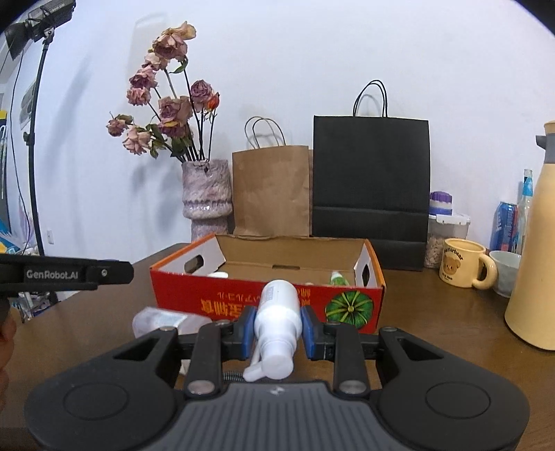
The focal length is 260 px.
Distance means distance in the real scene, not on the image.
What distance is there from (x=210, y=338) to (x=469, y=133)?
742 mm

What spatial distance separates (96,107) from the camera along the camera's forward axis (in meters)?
0.79

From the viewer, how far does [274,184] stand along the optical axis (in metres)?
0.61

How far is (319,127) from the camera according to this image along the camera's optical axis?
1.666 feet

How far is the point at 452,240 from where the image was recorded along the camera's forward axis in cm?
47.0

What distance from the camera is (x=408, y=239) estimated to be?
0.50m

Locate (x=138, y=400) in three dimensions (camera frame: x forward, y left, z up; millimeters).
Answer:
(45, 32, -34)

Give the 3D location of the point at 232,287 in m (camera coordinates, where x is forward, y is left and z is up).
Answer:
(0.328, 0.060, -0.048)

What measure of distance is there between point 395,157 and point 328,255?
0.25 meters

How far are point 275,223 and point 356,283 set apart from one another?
0.26 metres

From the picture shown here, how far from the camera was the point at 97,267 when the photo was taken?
5.32 inches

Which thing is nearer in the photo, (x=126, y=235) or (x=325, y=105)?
(x=325, y=105)

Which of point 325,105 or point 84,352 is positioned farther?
point 325,105

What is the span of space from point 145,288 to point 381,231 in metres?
0.50

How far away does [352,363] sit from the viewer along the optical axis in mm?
68

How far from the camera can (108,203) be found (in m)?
0.89

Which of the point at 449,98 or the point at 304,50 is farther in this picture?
the point at 304,50

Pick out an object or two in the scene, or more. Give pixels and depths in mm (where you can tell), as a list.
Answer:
- white spray bottle (277, 312): 121 mm
- mug (463, 267): 406 mm
- red cardboard box (242, 296): 329 mm
- table (433, 312): 347 mm
- clear plastic container (162, 320)
